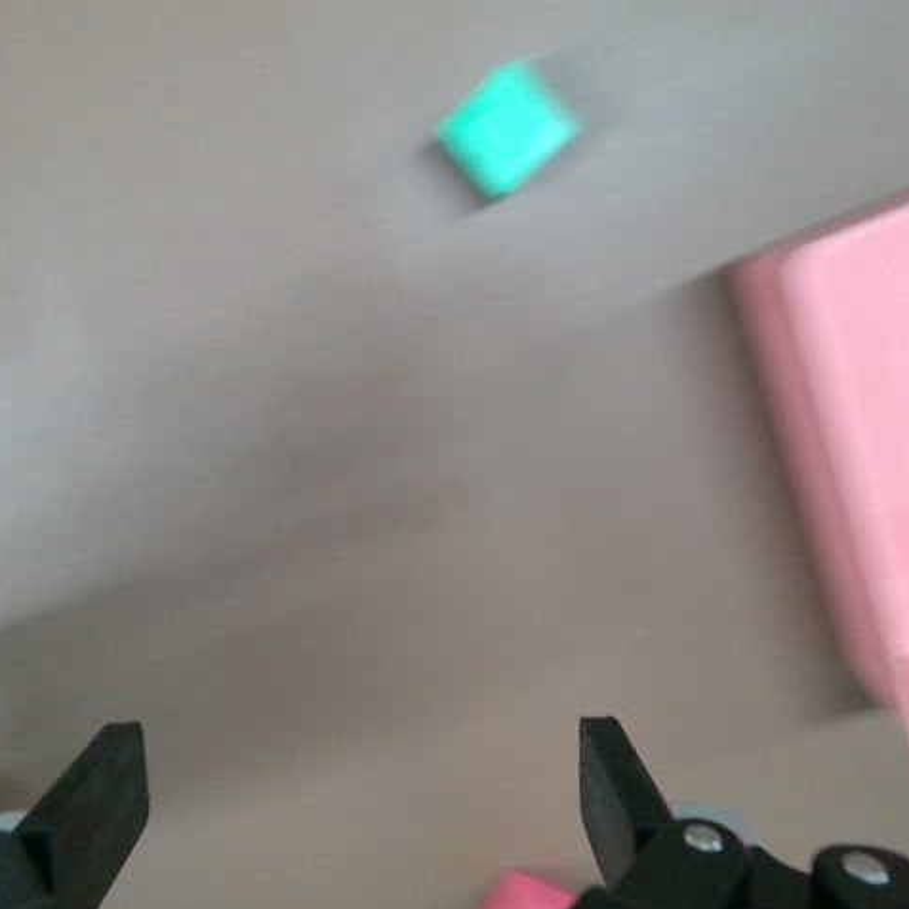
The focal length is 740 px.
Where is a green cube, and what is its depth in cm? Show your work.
Position in the image: (504, 128)
Endpoints: (471, 91), (540, 167)
Apparent size = √((540 − 471)² + (167 − 91)²) = 103 px
Physical size ≈ 5.2 cm
Distance from the camera = focal length × physical size ÷ apparent size = 740 × 5.2 ÷ 103 = 37.4 cm
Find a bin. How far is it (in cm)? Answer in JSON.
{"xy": [894, 439], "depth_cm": 46.2}
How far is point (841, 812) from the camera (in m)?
0.55
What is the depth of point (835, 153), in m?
0.42
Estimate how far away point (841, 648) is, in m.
0.50
